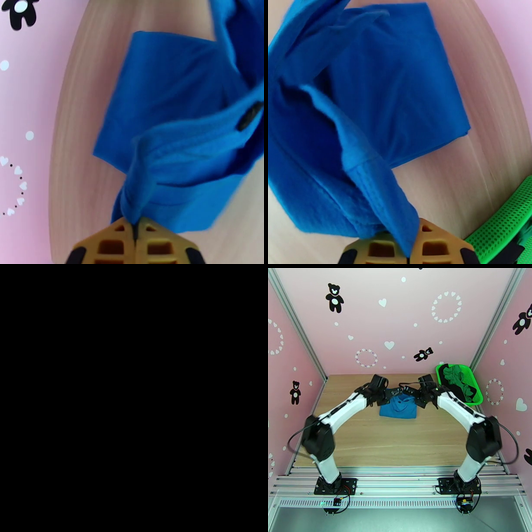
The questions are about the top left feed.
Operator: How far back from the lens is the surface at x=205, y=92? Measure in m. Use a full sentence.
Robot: In camera coordinates, the surface at x=205, y=92 has a depth of 0.214 m.
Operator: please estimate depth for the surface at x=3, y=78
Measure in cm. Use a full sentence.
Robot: The range from the camera to the surface at x=3, y=78 is 28.8 cm.
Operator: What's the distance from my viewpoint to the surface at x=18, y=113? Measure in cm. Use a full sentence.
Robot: Looking through the camera, the surface at x=18, y=113 is about 33.9 cm away.
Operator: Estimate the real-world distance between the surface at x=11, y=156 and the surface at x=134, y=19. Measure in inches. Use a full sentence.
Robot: Between the surface at x=11, y=156 and the surface at x=134, y=19, the distance is 15.3 in.
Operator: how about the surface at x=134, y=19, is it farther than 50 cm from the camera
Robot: No
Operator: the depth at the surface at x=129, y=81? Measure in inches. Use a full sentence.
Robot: The depth of the surface at x=129, y=81 is 10.9 in.
